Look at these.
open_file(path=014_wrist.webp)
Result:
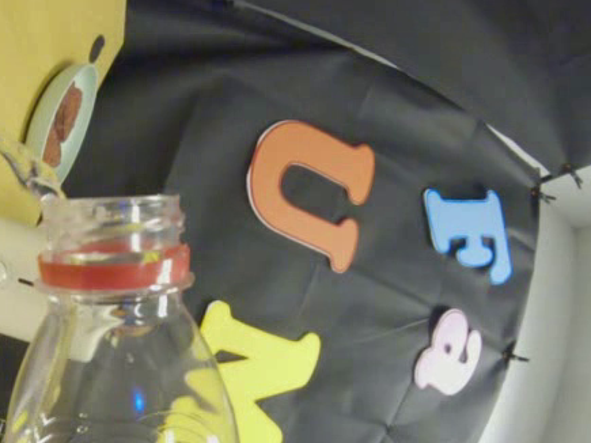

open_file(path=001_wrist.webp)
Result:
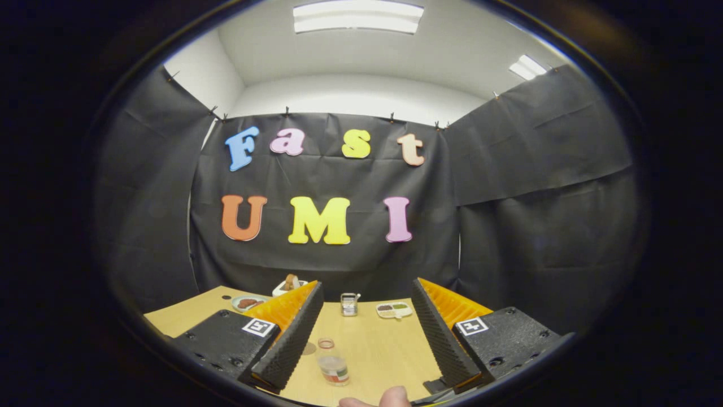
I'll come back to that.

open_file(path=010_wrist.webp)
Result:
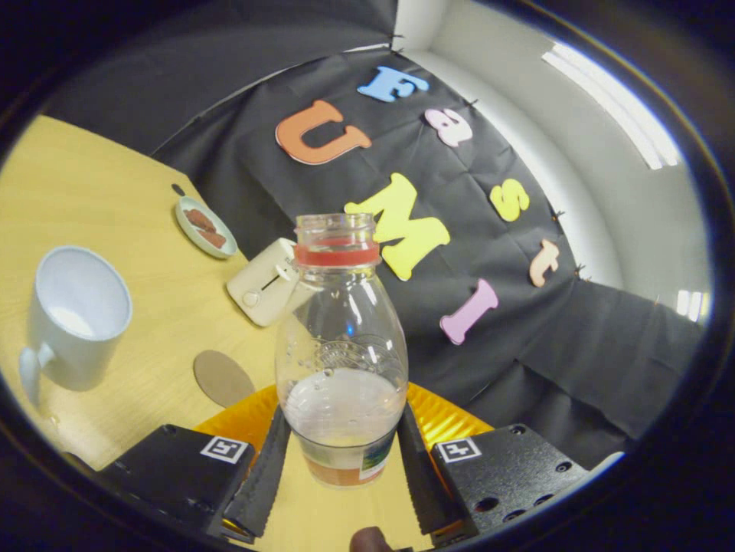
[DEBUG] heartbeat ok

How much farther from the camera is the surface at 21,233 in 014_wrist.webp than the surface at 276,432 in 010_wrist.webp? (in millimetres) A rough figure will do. 304
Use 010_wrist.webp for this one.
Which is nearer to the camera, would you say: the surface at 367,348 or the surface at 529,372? surface at 367,348
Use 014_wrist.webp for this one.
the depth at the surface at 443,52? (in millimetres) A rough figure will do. 1065
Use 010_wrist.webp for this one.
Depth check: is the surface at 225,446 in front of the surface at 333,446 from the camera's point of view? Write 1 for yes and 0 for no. 1
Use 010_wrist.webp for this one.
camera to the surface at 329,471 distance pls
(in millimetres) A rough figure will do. 98
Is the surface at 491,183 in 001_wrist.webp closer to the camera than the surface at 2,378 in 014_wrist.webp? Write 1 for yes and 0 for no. 0
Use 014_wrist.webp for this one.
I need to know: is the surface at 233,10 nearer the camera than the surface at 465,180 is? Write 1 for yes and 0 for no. 1
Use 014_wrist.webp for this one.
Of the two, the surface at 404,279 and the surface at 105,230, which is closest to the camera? surface at 105,230
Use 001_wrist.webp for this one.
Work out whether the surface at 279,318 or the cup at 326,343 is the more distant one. cup at 326,343
